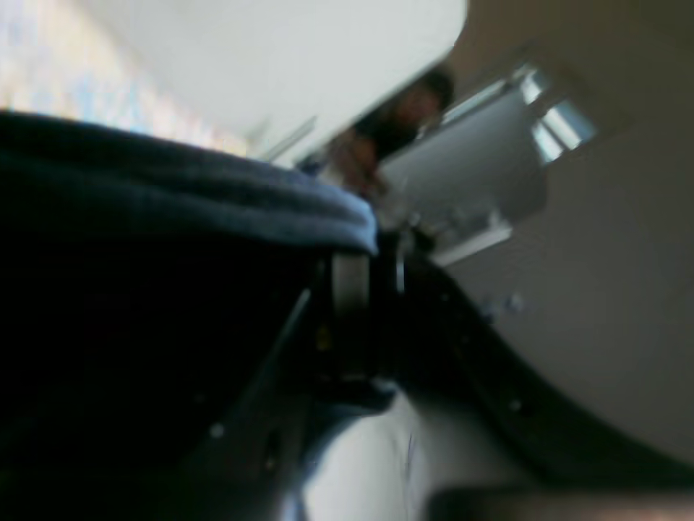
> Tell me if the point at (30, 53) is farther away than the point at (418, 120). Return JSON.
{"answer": false}
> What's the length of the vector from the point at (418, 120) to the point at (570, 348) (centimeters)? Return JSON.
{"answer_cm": 107.5}
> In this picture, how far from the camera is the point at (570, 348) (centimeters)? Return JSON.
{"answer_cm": 154.7}
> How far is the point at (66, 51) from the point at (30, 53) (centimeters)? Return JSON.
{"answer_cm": 5.6}
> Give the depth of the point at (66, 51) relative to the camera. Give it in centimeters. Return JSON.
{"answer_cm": 48.4}
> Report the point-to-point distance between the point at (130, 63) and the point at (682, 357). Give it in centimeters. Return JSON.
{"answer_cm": 181.1}
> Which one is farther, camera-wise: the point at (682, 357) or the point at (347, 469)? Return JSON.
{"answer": "point at (682, 357)"}
